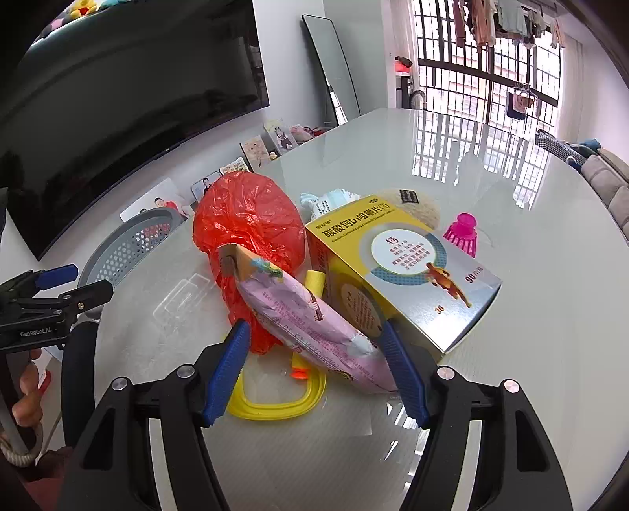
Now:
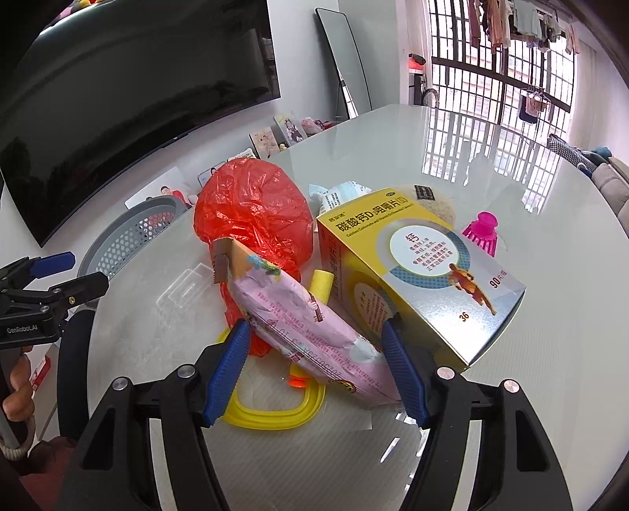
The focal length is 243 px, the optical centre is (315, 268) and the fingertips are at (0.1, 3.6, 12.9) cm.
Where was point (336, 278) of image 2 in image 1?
[326, 279]
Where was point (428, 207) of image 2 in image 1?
[412, 210]
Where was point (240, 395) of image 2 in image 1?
[245, 389]
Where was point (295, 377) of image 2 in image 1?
[298, 369]
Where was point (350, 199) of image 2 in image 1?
[338, 206]
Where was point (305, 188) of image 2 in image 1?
[297, 197]
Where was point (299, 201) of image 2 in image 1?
[290, 209]
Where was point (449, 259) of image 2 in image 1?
[427, 258]
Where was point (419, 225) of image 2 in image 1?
[399, 228]
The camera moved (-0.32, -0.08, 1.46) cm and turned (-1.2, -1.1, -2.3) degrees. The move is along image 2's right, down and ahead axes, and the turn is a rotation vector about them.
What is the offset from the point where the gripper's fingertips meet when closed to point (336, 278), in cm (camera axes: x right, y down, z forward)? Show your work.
In image 1: (326, 279)
Lens distortion: small
Corrected for the turn = (326, 279) rotated by (1.2, 1.1, 2.3) degrees = (330, 274)
Disparity in x = 330 - 336 = -6 px, too small to triangulate
Estimated depth: about 15.9 cm
Right of the camera = (x - centre x) * depth / focal length = (336 - 315) * 15.9 / 243 = 1.4 cm
Down from the camera = (y - centre y) * depth / focal length = (278 - 268) * 15.9 / 243 = 0.7 cm
Offset = (right, down, depth) - fingertips = (1.4, 0.7, 15.9) - (0.1, 3.6, 12.9) = (1.3, -2.9, 3.0) cm
Between the fingers? no
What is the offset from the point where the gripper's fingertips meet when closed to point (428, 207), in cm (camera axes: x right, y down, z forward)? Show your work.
In image 1: (412, 210)
Lens distortion: too large to triangulate
Estimated depth: about 18.2 cm
Right of the camera: about 9.4 cm
Down from the camera: about -5.1 cm
Offset = (right, down, depth) - fingertips = (9.4, -5.1, 18.2) - (0.1, 3.6, 12.9) = (9.3, -8.7, 5.3) cm
Between the fingers? no
